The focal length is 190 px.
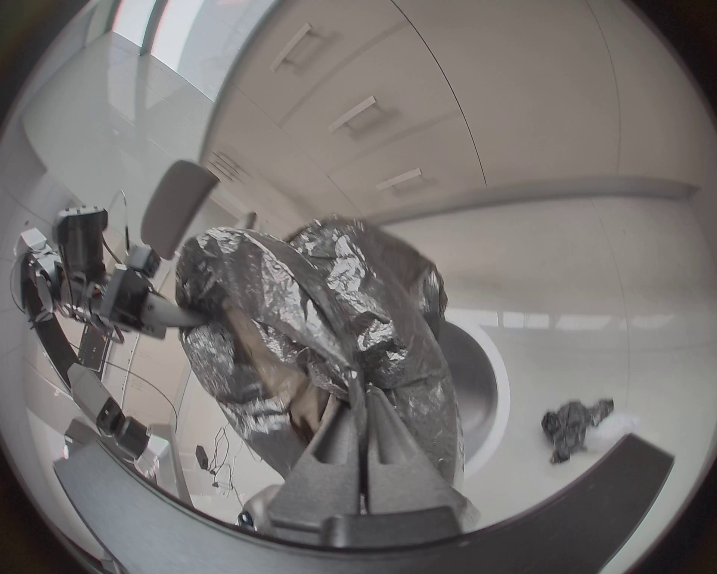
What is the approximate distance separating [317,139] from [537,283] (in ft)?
2.29

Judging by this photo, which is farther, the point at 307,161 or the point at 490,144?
the point at 307,161

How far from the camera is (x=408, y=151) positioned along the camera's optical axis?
1.432 ft

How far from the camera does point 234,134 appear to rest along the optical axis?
1.642ft

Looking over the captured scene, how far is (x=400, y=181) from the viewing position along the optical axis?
1.755 ft

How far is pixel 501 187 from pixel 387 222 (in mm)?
479

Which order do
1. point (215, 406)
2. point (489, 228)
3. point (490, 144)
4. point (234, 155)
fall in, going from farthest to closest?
point (215, 406), point (234, 155), point (489, 228), point (490, 144)

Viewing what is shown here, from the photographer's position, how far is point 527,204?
44.5cm

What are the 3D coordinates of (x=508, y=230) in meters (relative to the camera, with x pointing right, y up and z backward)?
(0.433, 0.162, -0.459)

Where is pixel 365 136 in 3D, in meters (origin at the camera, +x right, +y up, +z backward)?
(0.020, 0.397, -0.434)

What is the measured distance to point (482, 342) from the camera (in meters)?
0.18

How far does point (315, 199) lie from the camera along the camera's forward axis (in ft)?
2.42

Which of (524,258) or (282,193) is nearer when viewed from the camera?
(524,258)

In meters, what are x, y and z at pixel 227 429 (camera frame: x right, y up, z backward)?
(-0.748, -0.814, -0.817)

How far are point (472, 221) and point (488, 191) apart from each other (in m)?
0.12

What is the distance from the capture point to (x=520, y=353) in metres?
0.32

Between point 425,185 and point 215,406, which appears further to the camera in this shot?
point 215,406

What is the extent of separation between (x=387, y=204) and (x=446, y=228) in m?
0.22

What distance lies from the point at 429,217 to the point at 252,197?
2.715ft

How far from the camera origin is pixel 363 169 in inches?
21.15

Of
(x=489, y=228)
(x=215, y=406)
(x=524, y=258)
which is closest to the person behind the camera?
(x=524, y=258)

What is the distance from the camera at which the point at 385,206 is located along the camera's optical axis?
0.65 meters

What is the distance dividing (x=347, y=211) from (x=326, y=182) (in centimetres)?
14.9
